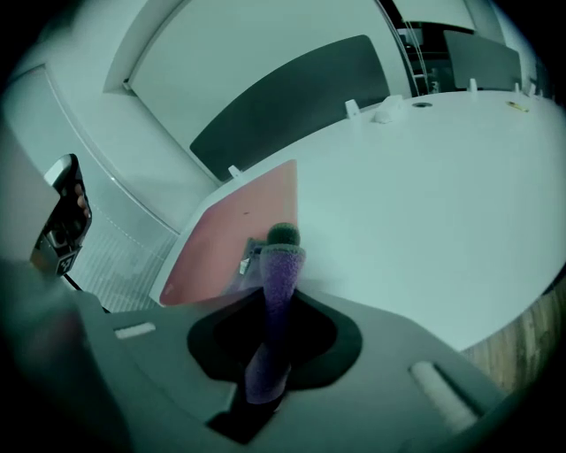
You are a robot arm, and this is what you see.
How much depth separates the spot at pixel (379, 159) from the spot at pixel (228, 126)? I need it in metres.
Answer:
0.234
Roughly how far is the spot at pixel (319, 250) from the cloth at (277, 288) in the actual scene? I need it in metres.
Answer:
0.096
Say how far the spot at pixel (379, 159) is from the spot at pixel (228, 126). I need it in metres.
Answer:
0.517
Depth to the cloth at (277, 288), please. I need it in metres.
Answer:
0.089
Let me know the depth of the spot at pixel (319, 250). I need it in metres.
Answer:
0.168
